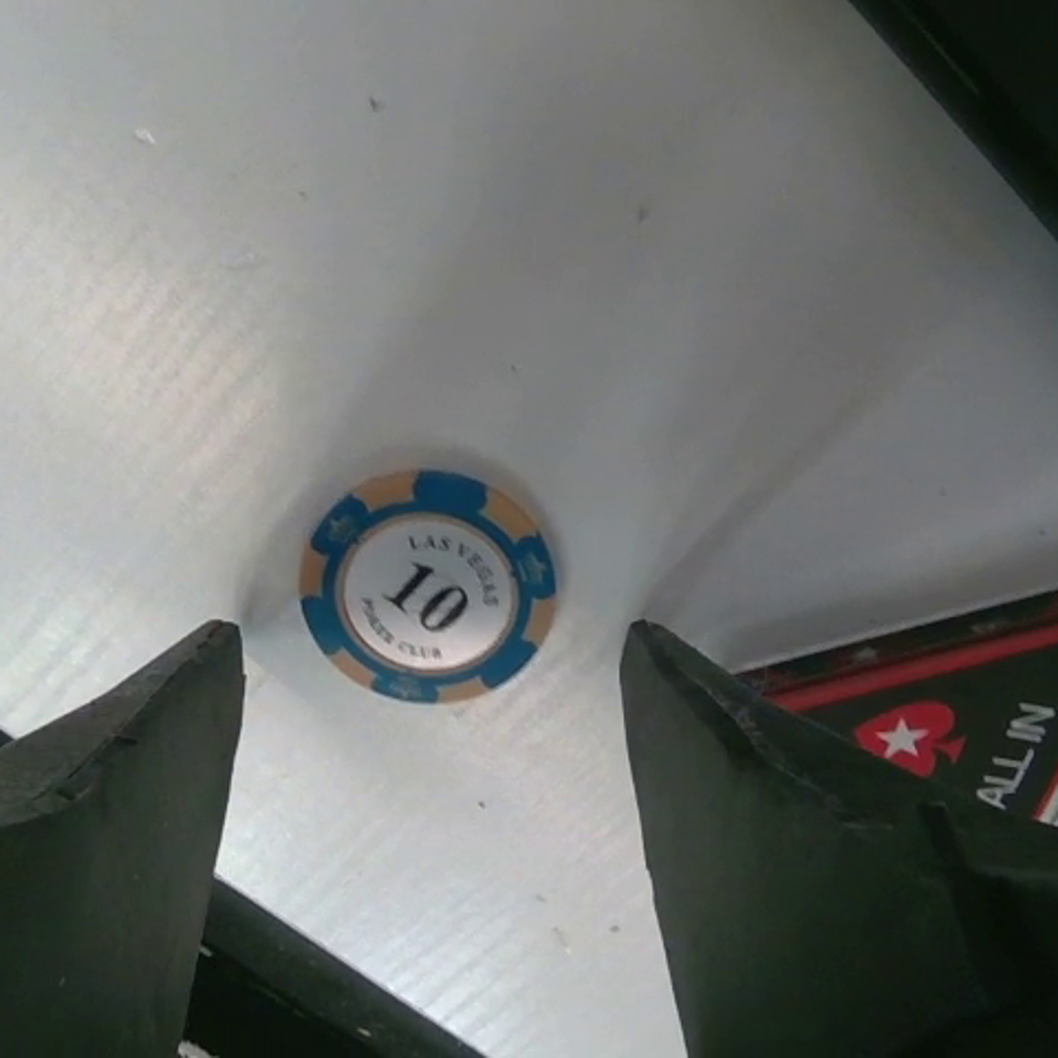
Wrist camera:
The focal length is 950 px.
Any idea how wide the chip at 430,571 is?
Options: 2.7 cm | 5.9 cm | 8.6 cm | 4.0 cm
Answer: 4.0 cm
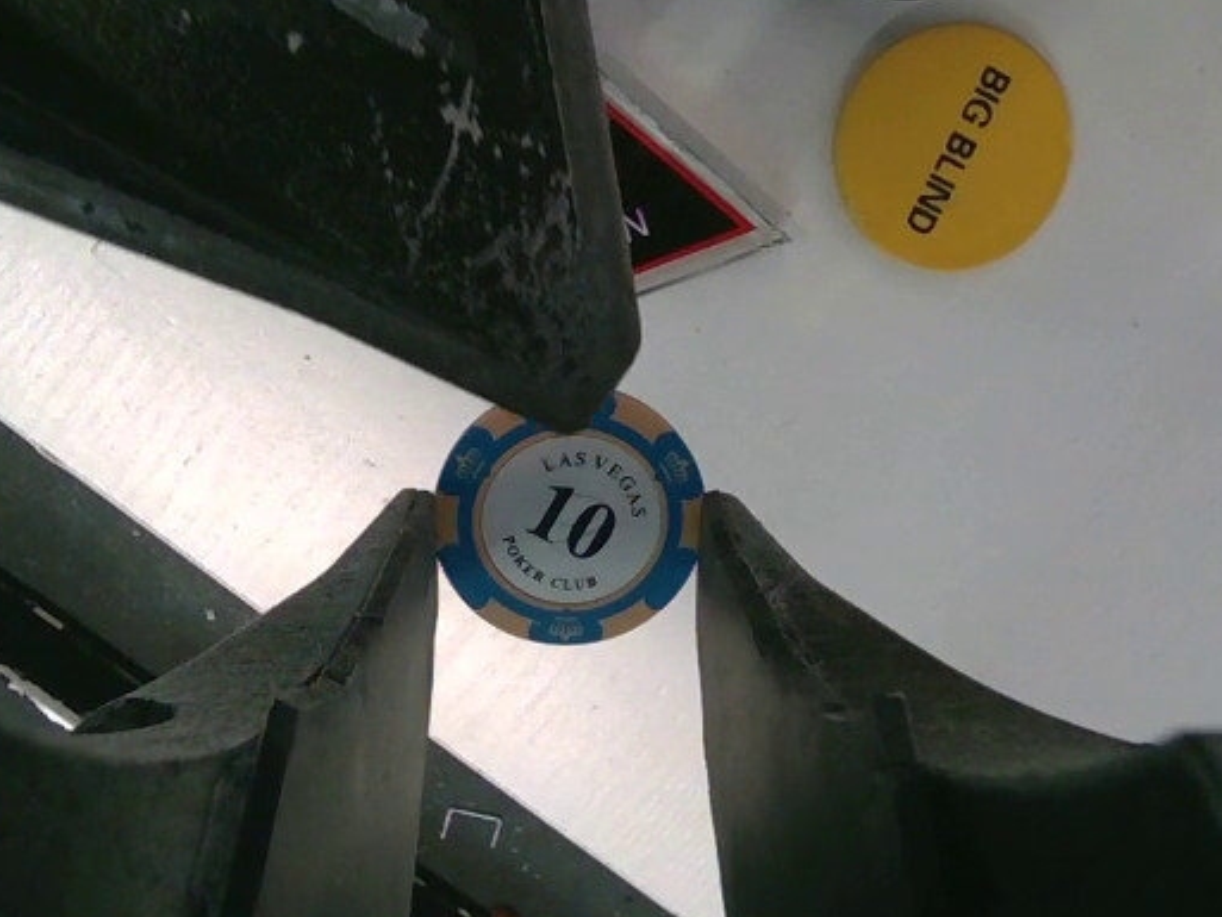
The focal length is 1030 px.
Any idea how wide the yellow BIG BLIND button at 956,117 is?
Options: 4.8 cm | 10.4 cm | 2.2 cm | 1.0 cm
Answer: 4.8 cm
